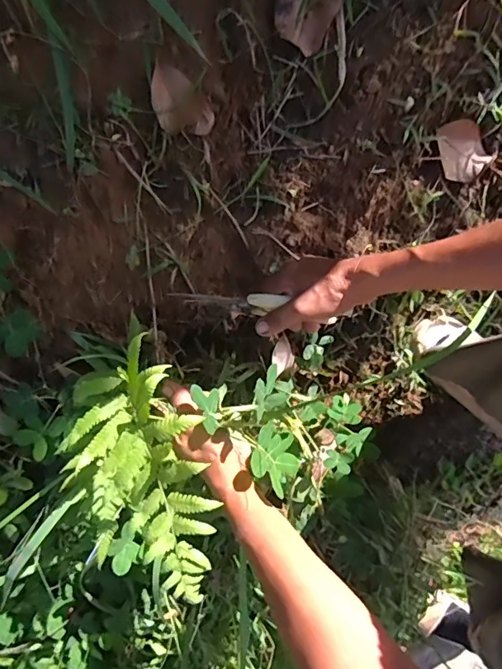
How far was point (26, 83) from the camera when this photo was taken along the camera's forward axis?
0.463 metres

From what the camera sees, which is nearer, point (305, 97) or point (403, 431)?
point (305, 97)

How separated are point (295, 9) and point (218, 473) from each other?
48.7cm

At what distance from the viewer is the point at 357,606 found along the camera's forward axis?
35.6cm

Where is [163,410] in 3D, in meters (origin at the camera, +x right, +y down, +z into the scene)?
(-0.086, 0.076, 0.479)

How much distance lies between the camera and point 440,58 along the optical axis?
54.9cm

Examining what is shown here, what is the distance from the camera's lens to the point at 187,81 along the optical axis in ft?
1.639

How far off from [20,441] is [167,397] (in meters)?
0.156

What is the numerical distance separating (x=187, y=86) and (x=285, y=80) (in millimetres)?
110

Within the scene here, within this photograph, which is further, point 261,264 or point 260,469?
point 261,264

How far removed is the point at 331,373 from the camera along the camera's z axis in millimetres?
778

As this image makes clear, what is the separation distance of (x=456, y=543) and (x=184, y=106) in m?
1.014

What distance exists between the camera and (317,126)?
55.8 centimetres

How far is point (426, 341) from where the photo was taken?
809mm

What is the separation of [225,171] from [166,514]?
0.361 m

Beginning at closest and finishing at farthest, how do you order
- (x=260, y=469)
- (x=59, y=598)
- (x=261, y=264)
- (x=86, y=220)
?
(x=260, y=469)
(x=86, y=220)
(x=261, y=264)
(x=59, y=598)

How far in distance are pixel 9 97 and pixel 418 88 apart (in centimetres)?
42.8

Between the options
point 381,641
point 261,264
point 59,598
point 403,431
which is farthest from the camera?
point 403,431

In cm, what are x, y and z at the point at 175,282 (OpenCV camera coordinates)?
(-8.3, -5.6, 53.2)

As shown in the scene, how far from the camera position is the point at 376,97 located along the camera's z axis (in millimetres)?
541

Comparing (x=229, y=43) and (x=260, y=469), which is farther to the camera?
(x=229, y=43)

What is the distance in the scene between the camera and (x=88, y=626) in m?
0.656

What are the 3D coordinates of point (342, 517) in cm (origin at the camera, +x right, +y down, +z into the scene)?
(12.5, 25.2, 65.4)
